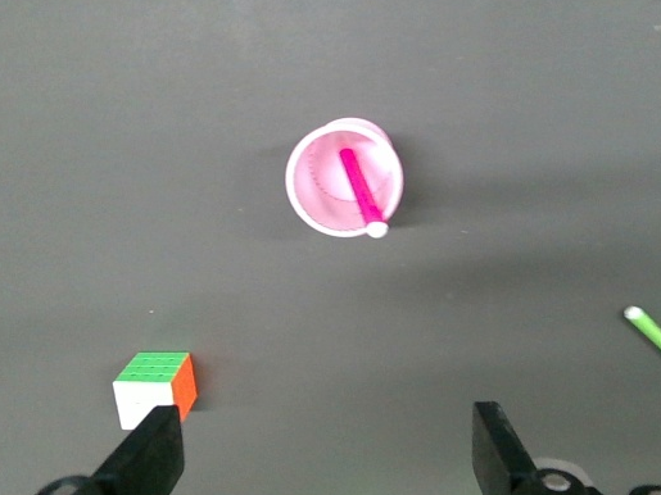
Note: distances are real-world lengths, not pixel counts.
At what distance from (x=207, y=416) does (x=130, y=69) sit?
1.277 ft

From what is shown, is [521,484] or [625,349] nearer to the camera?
[521,484]

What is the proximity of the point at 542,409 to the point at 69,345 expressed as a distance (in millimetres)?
545

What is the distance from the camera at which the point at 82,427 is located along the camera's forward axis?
620 millimetres

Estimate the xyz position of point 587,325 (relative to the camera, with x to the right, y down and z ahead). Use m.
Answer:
(0.275, 0.083, 0.515)

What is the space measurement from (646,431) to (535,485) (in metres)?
0.58

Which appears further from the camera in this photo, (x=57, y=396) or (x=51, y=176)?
(x=57, y=396)

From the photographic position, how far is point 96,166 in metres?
0.51

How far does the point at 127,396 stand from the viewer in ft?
1.72

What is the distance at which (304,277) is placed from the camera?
52.7 cm

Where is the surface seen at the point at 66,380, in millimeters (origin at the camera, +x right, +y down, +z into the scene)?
(-309, 156, 599)

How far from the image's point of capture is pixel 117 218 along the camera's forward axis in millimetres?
525

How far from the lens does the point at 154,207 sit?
0.52 m

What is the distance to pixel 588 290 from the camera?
50.2 centimetres

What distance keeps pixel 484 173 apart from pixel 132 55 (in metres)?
0.35

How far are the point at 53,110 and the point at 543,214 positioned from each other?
19.26 inches

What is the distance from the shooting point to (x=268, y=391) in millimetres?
579

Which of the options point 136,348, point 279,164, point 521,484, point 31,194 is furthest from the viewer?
point 136,348

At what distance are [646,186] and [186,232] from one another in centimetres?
46.1

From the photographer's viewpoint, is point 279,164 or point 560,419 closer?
point 279,164

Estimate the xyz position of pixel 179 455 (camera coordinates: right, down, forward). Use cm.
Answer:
(-4.5, 6.3, 15.1)

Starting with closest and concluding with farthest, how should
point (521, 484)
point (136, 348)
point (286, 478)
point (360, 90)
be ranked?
point (521, 484), point (360, 90), point (136, 348), point (286, 478)

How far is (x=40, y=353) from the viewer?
589 mm
